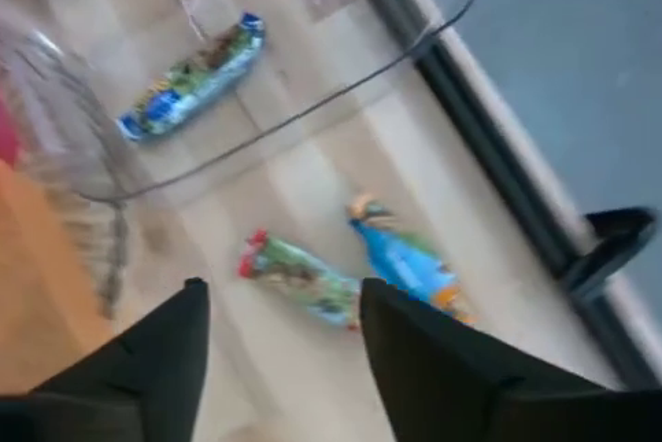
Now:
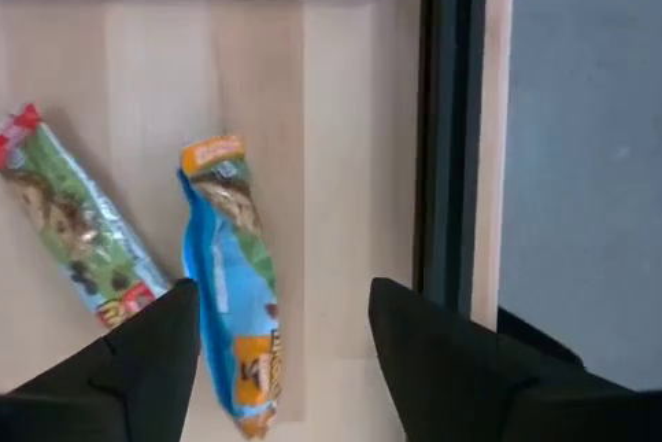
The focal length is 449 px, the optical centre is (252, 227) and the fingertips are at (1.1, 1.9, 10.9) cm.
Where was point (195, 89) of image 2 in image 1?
[330, 183]
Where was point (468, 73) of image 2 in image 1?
[468, 92]
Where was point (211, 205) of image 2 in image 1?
[376, 230]
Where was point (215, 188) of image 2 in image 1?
[376, 218]
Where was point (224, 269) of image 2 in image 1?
[404, 262]
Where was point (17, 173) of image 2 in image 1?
[264, 270]
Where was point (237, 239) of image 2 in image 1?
[402, 241]
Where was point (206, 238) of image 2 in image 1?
[383, 249]
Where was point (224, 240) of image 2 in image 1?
[394, 246]
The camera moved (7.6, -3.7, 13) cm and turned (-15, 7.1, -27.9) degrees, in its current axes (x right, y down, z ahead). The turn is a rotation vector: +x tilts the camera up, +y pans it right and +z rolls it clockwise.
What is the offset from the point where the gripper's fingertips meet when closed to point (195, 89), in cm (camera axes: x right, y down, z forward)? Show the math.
Same point in image 1: (330, 183)
Lens distortion: small
Corrected for the turn = (330, 183) rotated by (15, -7.1, 27.9) degrees = (319, 96)
Parallax in x = 319 − 195 = 124 px
Pixels from centre = 319 − 252 = 67 px
Depth = (focal length × move right − pixels from centre × move ahead) / parallax = (449 × 7.6 − 67 × 13) / 124 = (3412.4 − 871) / 124 = 2541.4 / 124 = 20.5 cm
Right of the camera = (x − centre x) × depth / focal length = (195 − 252) × 20.5 / 449 = -2.6 cm
Down from the camera = (y − centre y) × depth / focal length = (89 − 227) × 20.5 / 449 = -6.3 cm
From the fingertips = (right, down, depth) − fingertips = (-2.6, -6.3, 20.5) − (1.1, 1.9, 10.9) = (-3.7, -8.2, 9.6) cm
Between the fingers? no
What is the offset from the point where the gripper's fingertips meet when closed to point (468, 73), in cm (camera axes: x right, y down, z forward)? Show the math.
Same point in image 1: (468, 92)
Lens distortion: small, but the point shifts too little to triangulate reliably
Depth ≈ 19.5 cm
Right of the camera = (x − centre x) × depth / focal length = (468 − 252) × 19.5 / 449 = 9.4 cm
Down from the camera = (y − centre y) × depth / focal length = (73 − 227) × 19.5 / 449 = -6.7 cm
From the fingertips = (right, down, depth) − fingertips = (9.4, -6.7, 19.5) − (1.1, 1.9, 10.9) = (8.3, -8.6, 8.6) cm
Between the fingers? no
